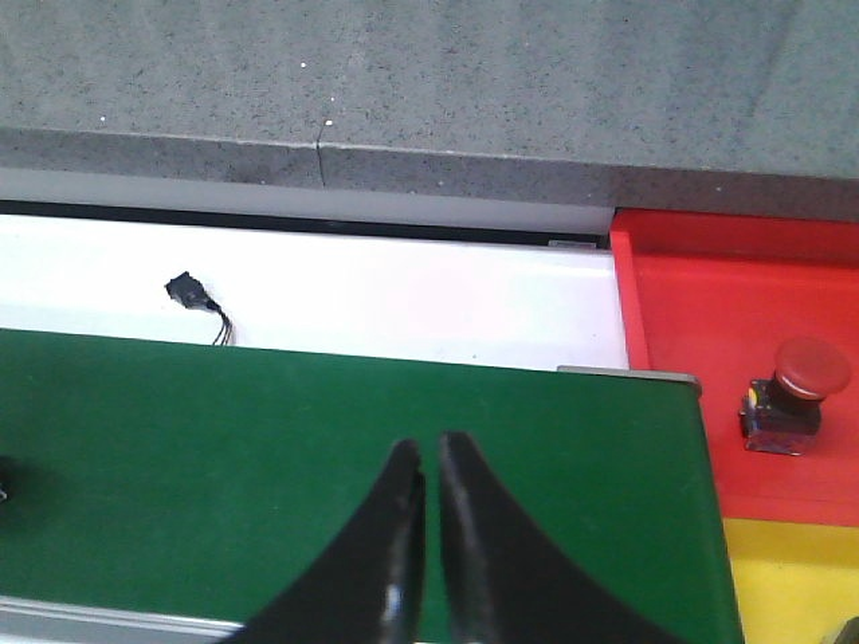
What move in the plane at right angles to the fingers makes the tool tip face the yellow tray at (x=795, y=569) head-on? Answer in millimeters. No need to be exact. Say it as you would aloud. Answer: one hundred ninety-seven millimetres right / one hundred eighty-six millimetres down
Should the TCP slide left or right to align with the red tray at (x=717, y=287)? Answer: right
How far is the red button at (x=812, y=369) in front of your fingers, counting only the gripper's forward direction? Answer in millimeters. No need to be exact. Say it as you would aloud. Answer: two hundred twenty-one millimetres
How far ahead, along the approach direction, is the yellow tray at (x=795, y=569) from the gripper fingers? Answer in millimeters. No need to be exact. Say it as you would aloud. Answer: one hundred eighty-three millimetres
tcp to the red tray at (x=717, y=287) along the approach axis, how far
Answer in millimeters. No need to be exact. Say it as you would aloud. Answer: three hundred sixty-five millimetres
